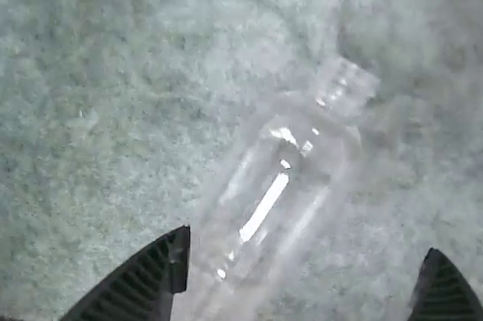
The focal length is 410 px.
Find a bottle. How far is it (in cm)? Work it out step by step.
Position in the image: (284, 179)
Endpoints: (220, 173), (319, 227)
Size in the image = √((319 - 220)² + (227 - 173)²) = 113 px
True size ≈ 4.9 cm
Distance from the camera = focal length · true size / size in the image = 410 · 4.9 / 113 = 17.8 cm
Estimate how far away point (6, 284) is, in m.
0.192
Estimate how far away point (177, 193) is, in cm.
17.0
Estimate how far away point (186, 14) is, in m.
0.144
